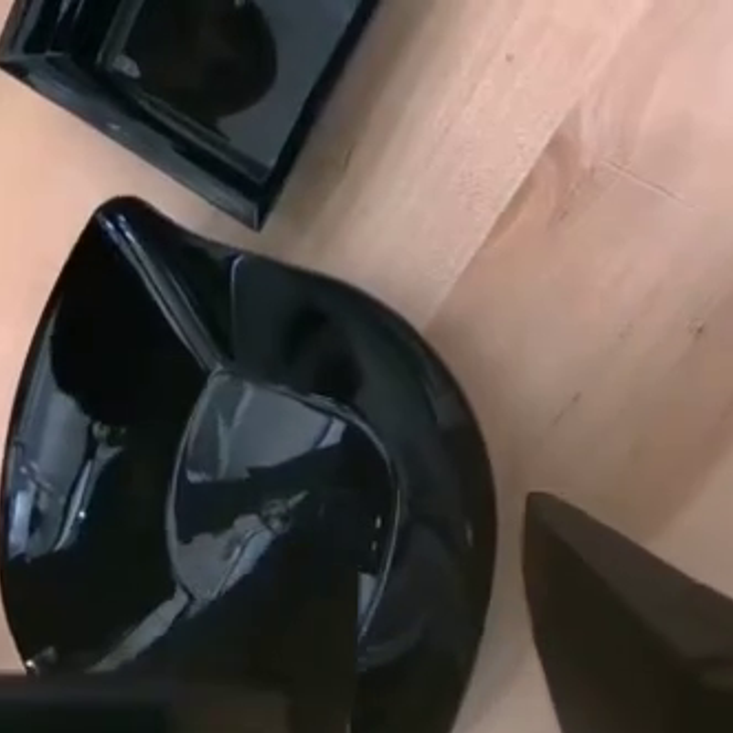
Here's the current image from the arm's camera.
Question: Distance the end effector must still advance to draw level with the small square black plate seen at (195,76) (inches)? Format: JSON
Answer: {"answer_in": 1.4}

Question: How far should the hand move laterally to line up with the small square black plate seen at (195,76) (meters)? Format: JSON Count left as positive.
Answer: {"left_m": 0.041}

